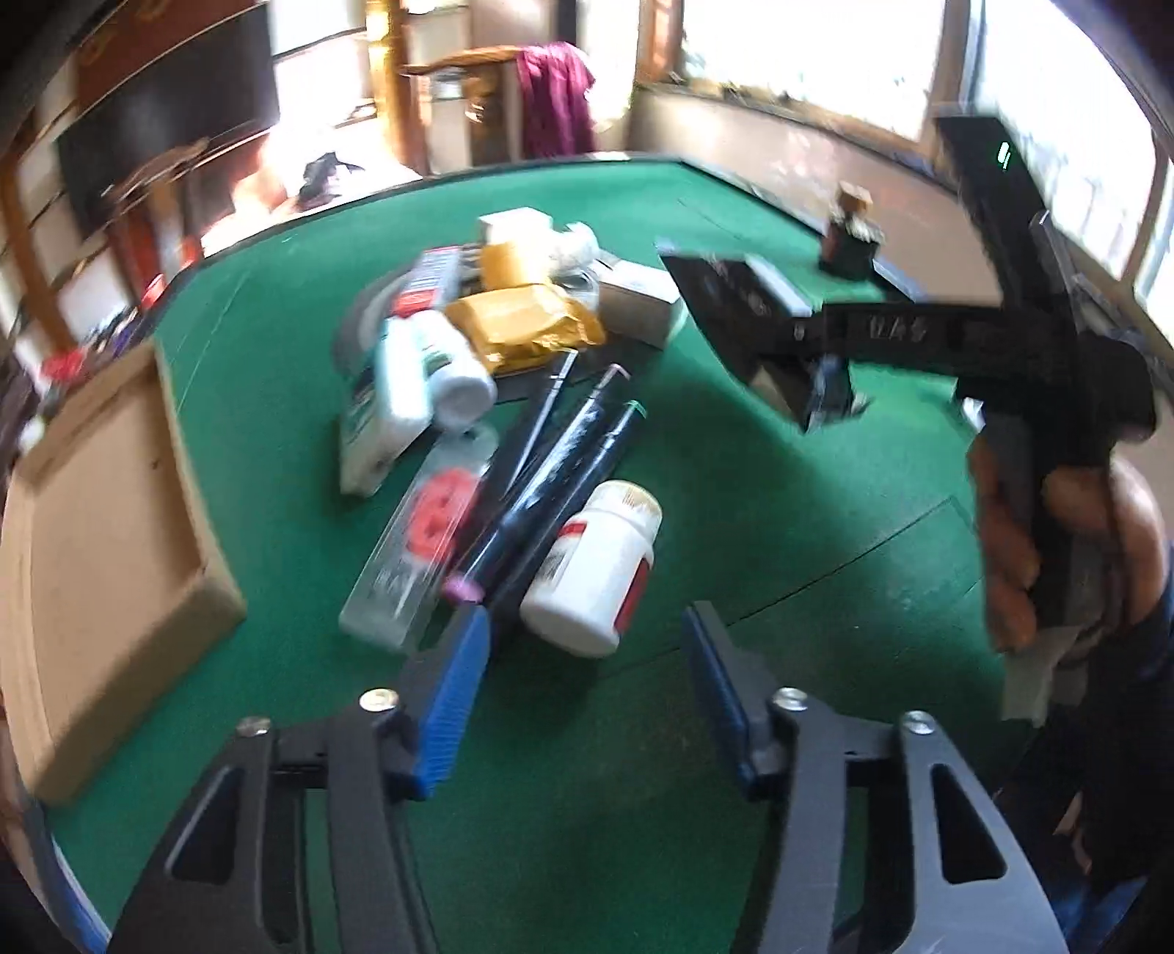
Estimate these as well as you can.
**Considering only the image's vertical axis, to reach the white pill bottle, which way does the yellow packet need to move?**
down

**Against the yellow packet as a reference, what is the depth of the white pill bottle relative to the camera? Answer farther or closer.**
closer

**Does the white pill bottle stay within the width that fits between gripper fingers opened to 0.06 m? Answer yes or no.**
yes

